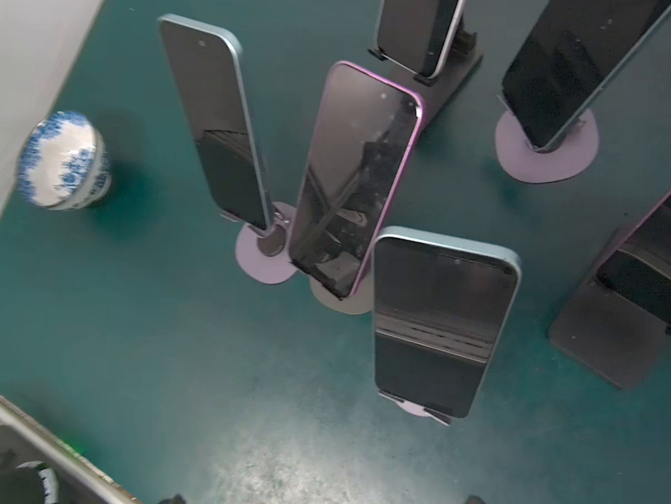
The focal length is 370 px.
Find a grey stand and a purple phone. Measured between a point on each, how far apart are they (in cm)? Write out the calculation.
Grey stand: pixel (603, 330), depth ≈ 29.6 cm
Purple phone: pixel (370, 117), depth ≈ 23.8 cm
Gap in the image plane ≈ 23.1 cm
Depth gap = 29.6 − 23.8 = 5.8 cm
Distance = √(gap in the image plane² + depth gap²) = √(23.1² + 5.8²) = 23.8 cm
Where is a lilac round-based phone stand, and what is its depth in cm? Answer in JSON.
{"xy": [529, 166], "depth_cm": 34.4}
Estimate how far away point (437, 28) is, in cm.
30.2
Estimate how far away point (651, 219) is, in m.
0.22
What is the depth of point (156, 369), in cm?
41.2
